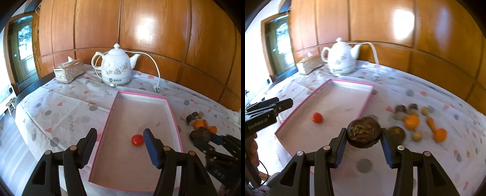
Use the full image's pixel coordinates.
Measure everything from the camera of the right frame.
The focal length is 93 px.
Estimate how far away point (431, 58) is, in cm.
30.4
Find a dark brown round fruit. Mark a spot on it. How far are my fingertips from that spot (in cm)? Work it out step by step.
Where the fingertips would meet: at (364, 130), depth ≈ 12.9 cm
Dark brown round fruit: at (364, 132), depth ≈ 9.9 cm
Forward = object depth - fingertip depth = 9.9 - 12.9 = -3.0 cm
Right of the fingertips ≈ 0.0 cm
Down from the fingertips ≈ -0.6 cm
Straight-line distance = sqrt(forward^2 + right^2 + down^2) = sqrt((-3.0)^2 + 0.0^2 + (-0.6)^2) = 3.1 cm
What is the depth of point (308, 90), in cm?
35.5
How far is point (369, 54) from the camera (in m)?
0.470
